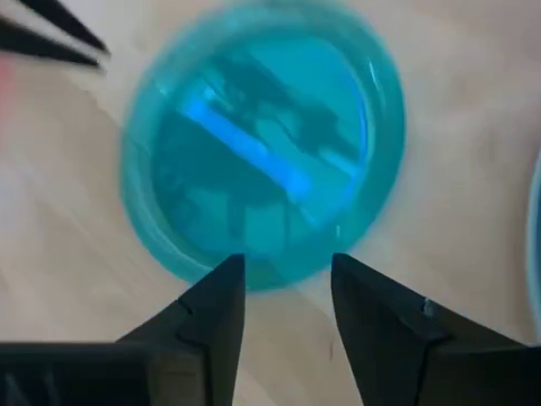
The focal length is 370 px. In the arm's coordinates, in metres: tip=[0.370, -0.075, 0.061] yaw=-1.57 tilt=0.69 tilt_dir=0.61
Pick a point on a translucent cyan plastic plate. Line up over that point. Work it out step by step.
Translucent cyan plastic plate: pixel (266, 129)
Spot straight below the gripper: (338, 272)
Error right in the image ≈ -0.035 m
Error up in the image ≈ 0.076 m
Image right, in the arm's axes = (cos(yaw), sin(yaw)) = (cos(-1.57), sin(-1.57)) = (0.001, -1.000)
Image up, in the arm's axes = (-sin(yaw), cos(yaw)) = (1.000, 0.001)
Move = error right × image right + error up × image up = -0.035 × (0.001, -1.000) + 0.076 × (1.000, 0.001) = (0.076, 0.035) m
New position = tip + move = (0.370, -0.075) + (0.076, 0.035) = (0.446, -0.040) m
Distance to move = √(0.076² + 0.035²) = 0.084 m
Lined up before moving (within 0.02 m)? 0.084 ≥ 0.02, so no
